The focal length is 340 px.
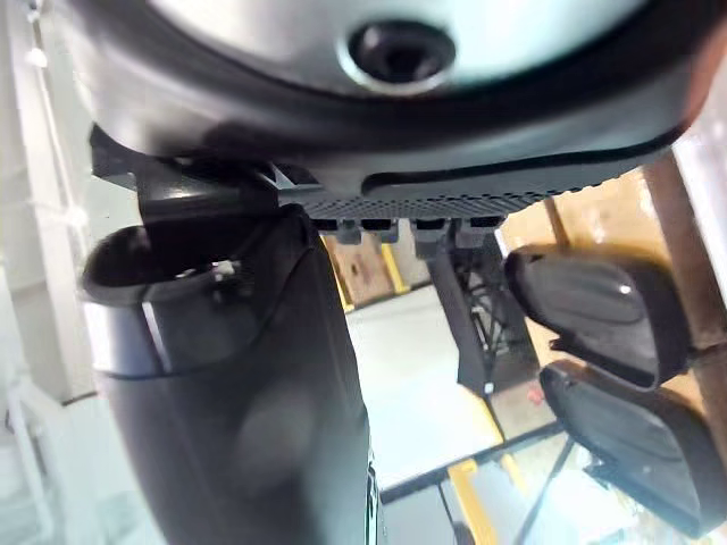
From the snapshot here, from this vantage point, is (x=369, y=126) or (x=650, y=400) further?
(x=650, y=400)

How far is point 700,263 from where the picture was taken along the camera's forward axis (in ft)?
1.003

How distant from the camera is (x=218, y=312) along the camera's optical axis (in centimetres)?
4.8

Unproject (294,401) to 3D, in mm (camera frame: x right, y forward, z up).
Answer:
(-13, 60, -22)

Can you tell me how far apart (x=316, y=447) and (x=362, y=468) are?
0.023 m

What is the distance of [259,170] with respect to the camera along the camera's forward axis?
64mm

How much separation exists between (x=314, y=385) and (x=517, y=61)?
0.061 m

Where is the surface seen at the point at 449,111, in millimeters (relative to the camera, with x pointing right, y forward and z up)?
(12, 52, 25)

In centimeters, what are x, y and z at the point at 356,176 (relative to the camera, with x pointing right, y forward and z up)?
(-0.3, 6.6, 1.9)

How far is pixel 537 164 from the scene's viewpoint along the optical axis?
0.204ft

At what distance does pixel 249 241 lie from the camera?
5.5cm

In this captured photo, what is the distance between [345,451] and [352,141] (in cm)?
6.1

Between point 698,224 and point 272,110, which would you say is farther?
point 698,224

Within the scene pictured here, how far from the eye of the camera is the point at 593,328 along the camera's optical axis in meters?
0.431

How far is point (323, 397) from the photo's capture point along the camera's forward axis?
6.6 centimetres

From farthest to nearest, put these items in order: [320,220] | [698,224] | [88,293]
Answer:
[698,224]
[320,220]
[88,293]

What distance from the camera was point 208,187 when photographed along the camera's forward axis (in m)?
0.059

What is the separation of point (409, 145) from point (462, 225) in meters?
0.072

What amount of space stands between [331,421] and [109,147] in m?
0.066

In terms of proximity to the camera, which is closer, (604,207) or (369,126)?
(369,126)

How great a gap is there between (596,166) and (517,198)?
2.4 centimetres

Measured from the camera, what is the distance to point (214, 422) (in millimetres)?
51

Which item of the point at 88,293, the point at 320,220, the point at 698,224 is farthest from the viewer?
the point at 698,224
